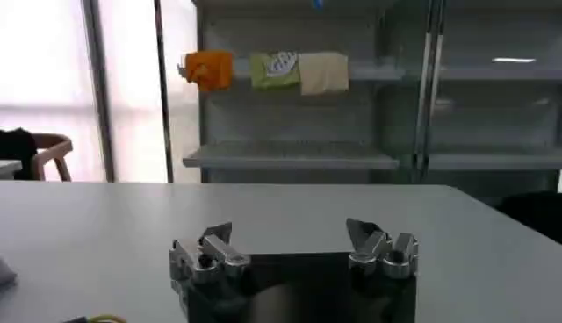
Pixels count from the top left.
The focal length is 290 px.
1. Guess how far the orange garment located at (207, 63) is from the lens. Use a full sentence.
The camera sees the orange garment located at (207, 63) at a depth of 1116 mm.
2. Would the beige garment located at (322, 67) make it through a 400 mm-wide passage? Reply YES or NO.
YES.
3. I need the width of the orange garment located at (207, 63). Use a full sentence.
The orange garment located at (207, 63) is roughly 180 mm across.
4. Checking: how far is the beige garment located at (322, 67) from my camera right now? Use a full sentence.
The depth at the beige garment located at (322, 67) is 1127 mm.
